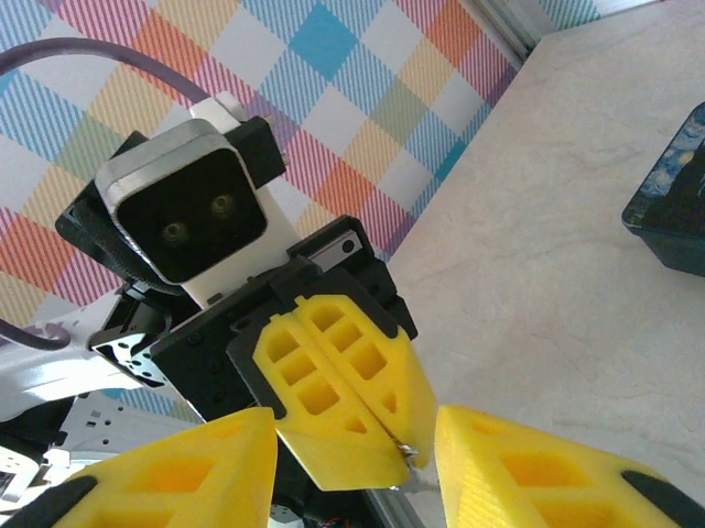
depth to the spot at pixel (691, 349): 34.2 centimetres
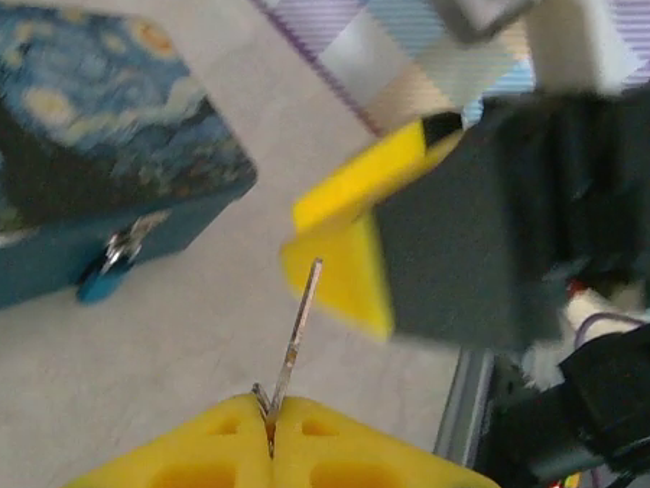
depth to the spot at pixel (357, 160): 22.7 centimetres
